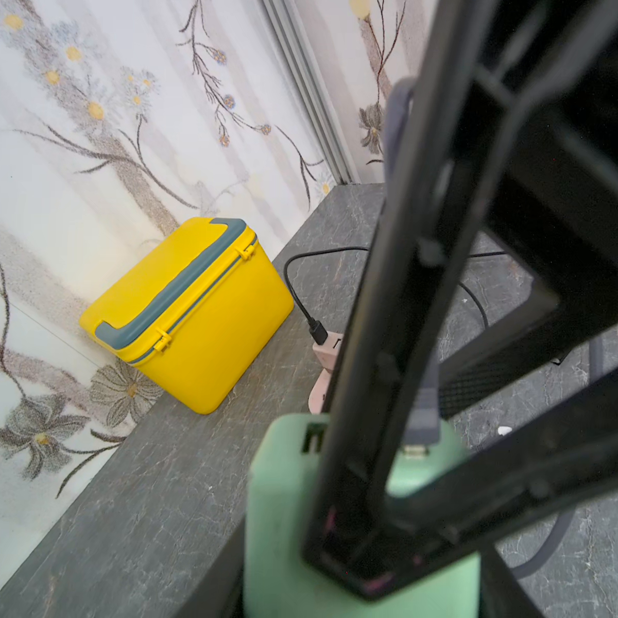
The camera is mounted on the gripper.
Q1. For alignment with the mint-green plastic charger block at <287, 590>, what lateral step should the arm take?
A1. Left 12 mm

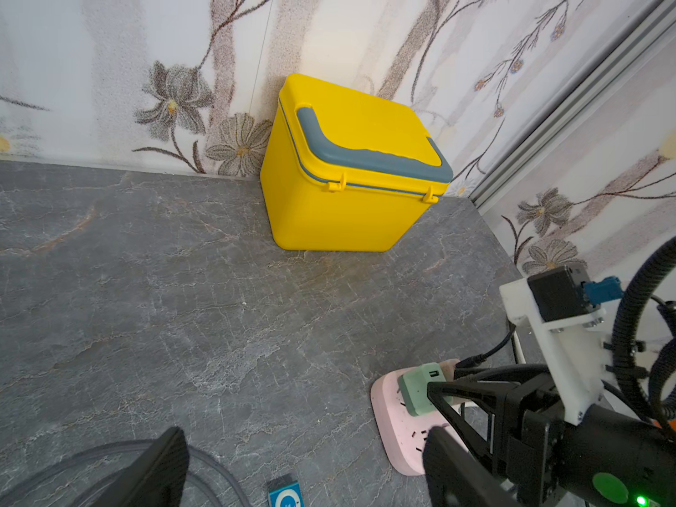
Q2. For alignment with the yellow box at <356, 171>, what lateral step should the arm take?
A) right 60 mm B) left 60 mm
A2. A

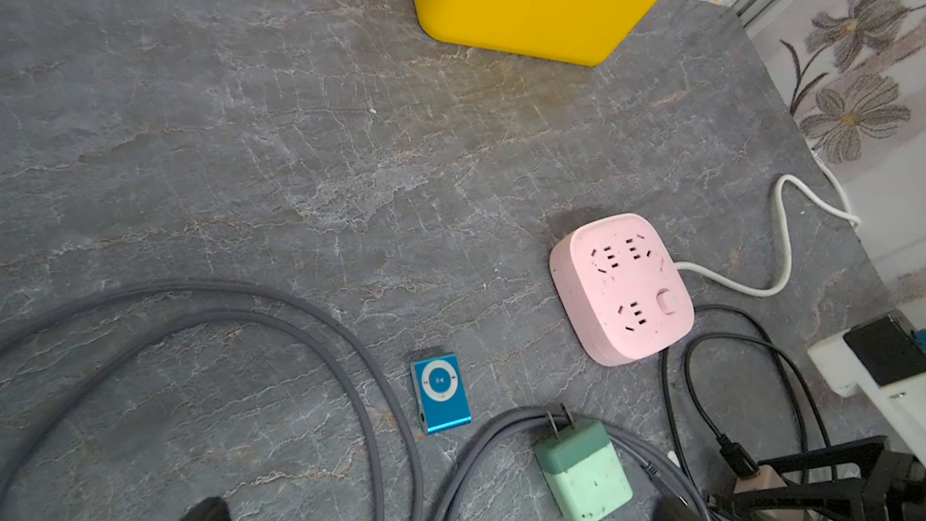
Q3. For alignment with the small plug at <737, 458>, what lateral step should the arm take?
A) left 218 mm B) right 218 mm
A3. B

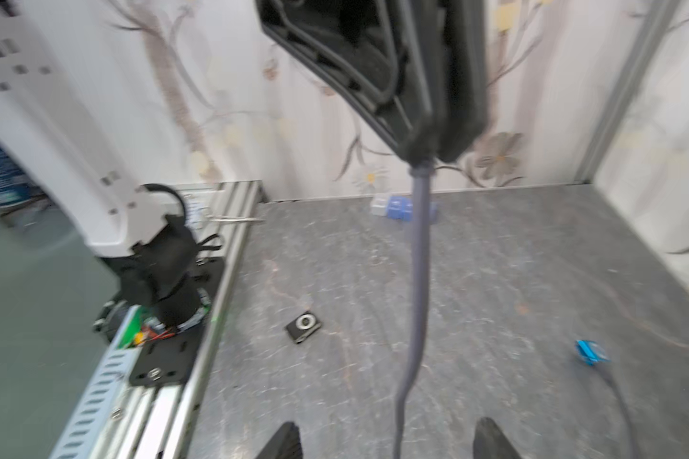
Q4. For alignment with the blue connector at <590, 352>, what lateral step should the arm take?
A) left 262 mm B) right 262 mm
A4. B

